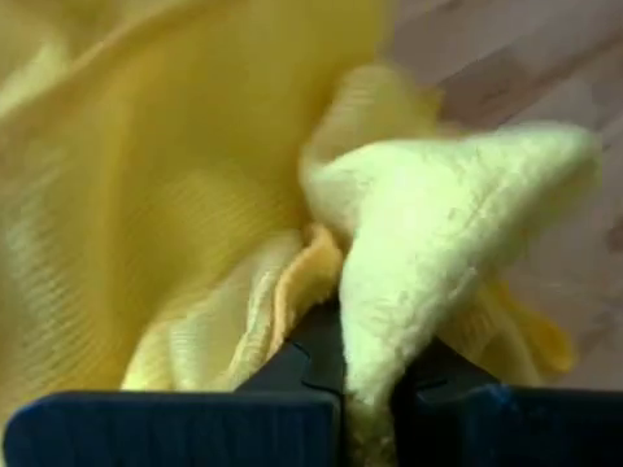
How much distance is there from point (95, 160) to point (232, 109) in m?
0.054

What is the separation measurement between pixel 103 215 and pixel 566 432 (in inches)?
5.96

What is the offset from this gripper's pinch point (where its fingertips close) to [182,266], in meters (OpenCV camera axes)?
(-0.056, -0.008, 0.038)

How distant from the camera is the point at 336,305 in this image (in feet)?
0.303

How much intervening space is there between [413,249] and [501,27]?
28.0 centimetres

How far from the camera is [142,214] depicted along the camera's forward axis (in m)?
0.153

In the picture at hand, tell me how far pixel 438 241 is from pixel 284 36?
0.122 metres

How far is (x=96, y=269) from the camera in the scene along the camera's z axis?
0.147 metres

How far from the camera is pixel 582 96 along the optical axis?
12.05 inches

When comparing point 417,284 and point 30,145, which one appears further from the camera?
point 30,145

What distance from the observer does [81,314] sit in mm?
144

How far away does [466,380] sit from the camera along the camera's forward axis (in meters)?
0.061

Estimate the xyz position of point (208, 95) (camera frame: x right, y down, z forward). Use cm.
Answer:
(-4.0, -5.3, 16.2)

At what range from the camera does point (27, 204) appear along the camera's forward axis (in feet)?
0.485

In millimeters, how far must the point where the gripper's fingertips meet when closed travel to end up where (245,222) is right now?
57

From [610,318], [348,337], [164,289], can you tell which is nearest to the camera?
[348,337]

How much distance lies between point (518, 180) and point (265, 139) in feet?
0.328

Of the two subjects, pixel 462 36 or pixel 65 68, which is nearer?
pixel 65 68

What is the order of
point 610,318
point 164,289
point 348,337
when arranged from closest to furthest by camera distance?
point 348,337
point 164,289
point 610,318

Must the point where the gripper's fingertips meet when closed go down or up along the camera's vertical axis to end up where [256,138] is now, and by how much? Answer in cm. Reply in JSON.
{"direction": "up", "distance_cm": 5.7}

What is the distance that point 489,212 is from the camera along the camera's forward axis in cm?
8.6

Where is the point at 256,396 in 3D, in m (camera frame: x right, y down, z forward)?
(-0.005, 0.014, 0.035)

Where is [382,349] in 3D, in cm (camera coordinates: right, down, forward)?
(1.2, 2.0, 7.2)

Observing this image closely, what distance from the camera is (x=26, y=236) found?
14.7cm

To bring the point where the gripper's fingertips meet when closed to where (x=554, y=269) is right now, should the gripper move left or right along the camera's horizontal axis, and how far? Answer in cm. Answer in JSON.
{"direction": "right", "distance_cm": 14.3}

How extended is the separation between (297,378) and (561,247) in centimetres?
26.3

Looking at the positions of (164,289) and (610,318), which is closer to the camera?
(164,289)
